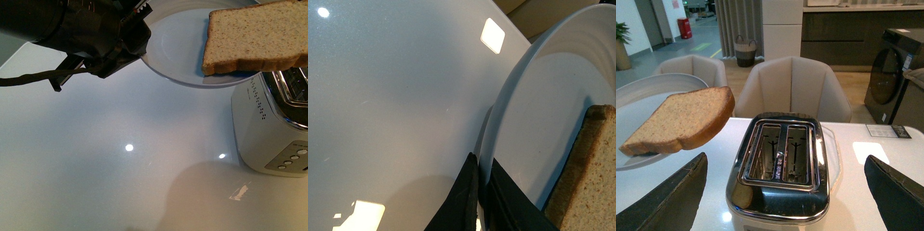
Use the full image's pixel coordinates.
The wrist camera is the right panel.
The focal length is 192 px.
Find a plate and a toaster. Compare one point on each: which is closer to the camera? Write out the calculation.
Plate: pixel (645, 87), depth ≈ 35.2 cm
Toaster: pixel (780, 192), depth ≈ 26.9 cm
Compare the depths: 26.9 < 35.2
Closer to the camera: toaster
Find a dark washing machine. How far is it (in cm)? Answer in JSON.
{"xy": [896, 72], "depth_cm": 168.2}
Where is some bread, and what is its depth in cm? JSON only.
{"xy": [678, 123], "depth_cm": 23.8}
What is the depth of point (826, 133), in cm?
67.7
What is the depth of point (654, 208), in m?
0.063
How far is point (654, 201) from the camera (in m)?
0.066
